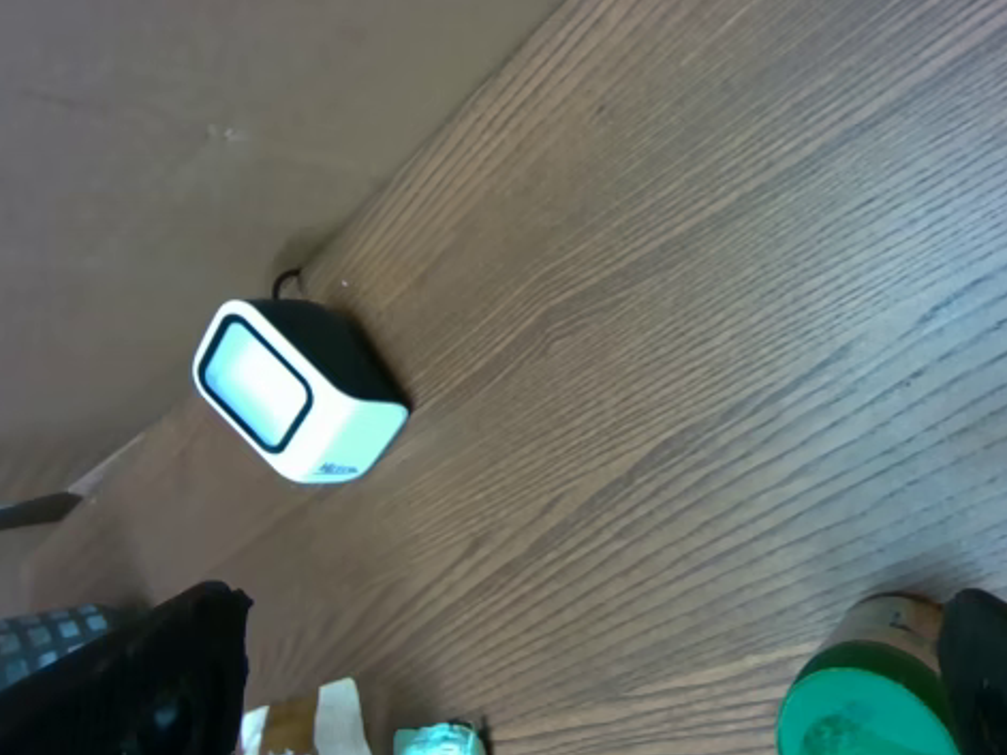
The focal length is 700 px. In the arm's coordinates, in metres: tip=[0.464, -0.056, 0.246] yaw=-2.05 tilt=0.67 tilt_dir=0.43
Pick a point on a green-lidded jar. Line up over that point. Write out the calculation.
Green-lidded jar: pixel (864, 704)
Spot straight below the gripper: (909, 430)
Error right in the picture: about 0.000 m
Error up in the picture: about -0.089 m
Picture right, in the arm's axes = (cos(yaw), sin(yaw)) = (cos(-2.05), sin(-2.05)) = (-0.461, -0.887)
Picture up, in the arm's axes = (-sin(yaw), cos(yaw)) = (0.887, -0.461)
Move = error right * picture right + error up * picture up = 0.000 * (-0.461, -0.887) + (-0.089) * (0.887, -0.461) = (-0.079, 0.041) m
Target = tip + move = (0.464, -0.056) + (-0.079, 0.041) = (0.385, -0.015) m
Length of the move = sqrt((-0.079)^2 + 0.041^2) = 0.089 m
Lined up to begin with (within 0.02 m)? 0.089 >= 0.02, so no
